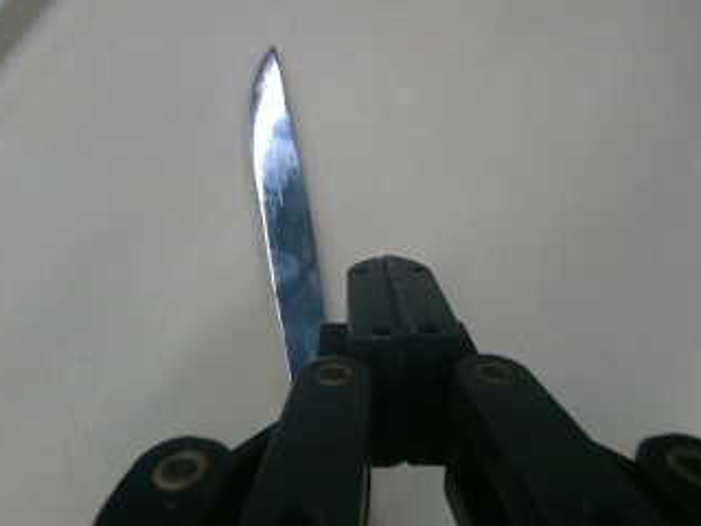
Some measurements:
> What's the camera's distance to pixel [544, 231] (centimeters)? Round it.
I'd estimate 16 cm.
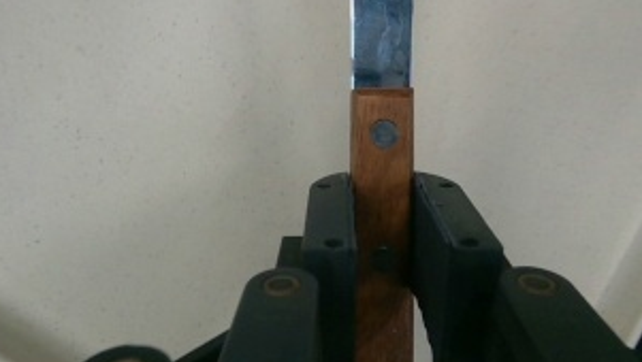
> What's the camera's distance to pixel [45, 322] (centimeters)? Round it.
I'd estimate 12 cm.
